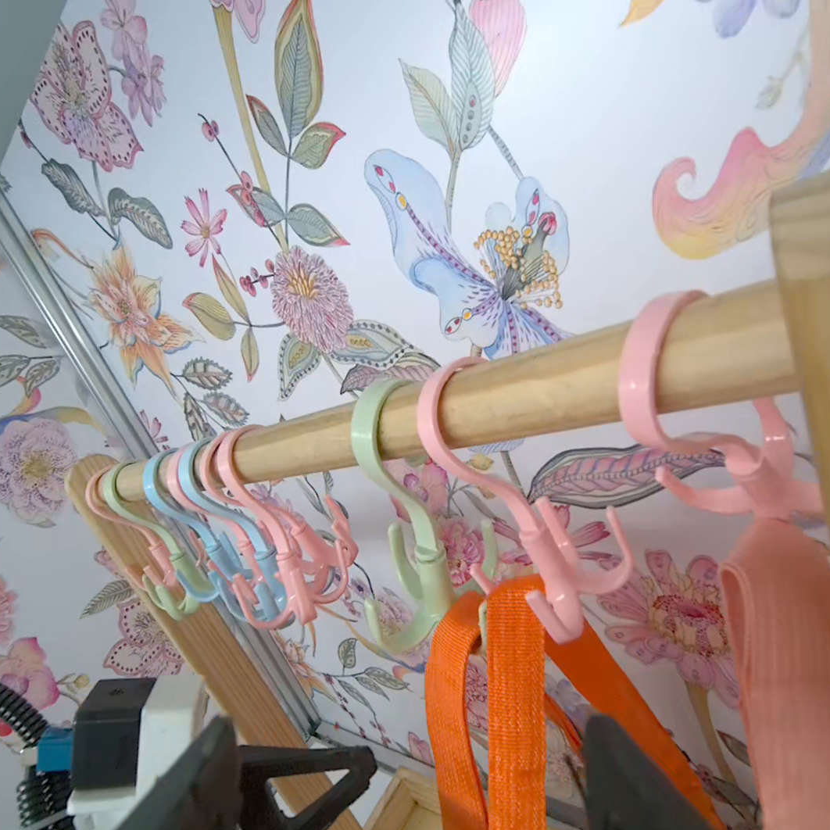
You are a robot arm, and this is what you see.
Operator: How far must I translate sideways so my jaws align with the pale green plastic hook at (179, 607)? Give it in centimetres. A rough figure will do.
Robot: About 21 centimetres left, I think.
Operator: fingertips to the pale green plastic hook at (179, 607), forward component along the tool axis only? Give it in centimetres. A rough figure will do.
Robot: The pale green plastic hook at (179, 607) is 29 centimetres ahead.
